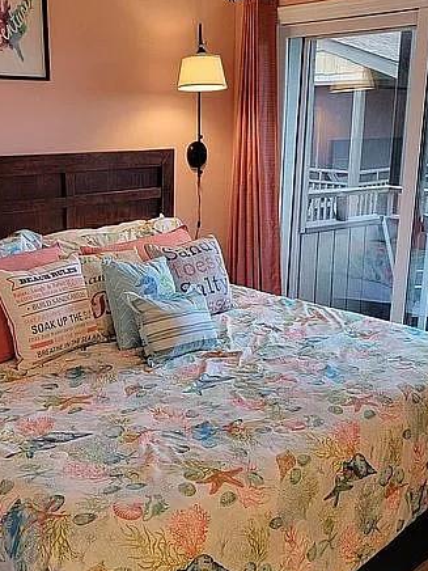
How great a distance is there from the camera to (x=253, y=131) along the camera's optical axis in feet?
13.3

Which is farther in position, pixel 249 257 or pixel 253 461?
pixel 249 257

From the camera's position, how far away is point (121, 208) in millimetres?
3704

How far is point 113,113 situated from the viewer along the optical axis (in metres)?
3.67

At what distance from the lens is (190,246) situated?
3.16m

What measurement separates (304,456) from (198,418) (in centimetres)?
35

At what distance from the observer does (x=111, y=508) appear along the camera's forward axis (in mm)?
1526

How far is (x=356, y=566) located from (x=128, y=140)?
2.51 meters

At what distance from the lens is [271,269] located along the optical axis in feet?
13.7

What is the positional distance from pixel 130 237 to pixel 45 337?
0.99m

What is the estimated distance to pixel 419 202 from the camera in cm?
368

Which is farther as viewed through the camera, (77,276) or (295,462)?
(77,276)

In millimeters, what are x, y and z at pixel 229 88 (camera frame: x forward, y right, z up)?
(4241, 90, 1171)

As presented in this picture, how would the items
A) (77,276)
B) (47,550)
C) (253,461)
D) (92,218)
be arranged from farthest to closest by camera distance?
1. (92,218)
2. (77,276)
3. (253,461)
4. (47,550)

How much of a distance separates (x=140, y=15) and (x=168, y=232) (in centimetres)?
117

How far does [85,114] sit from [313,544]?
8.11ft

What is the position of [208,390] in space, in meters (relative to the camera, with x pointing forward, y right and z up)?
(2.26, -0.02, -0.34)

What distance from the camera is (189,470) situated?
172 centimetres

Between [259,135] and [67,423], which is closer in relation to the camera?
[67,423]

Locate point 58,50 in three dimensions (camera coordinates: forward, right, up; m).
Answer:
(3.38, -0.75, 1.12)

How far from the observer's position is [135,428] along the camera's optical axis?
1.96m

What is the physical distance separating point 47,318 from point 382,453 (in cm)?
125

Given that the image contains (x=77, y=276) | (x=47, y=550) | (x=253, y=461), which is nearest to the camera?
(x=47, y=550)
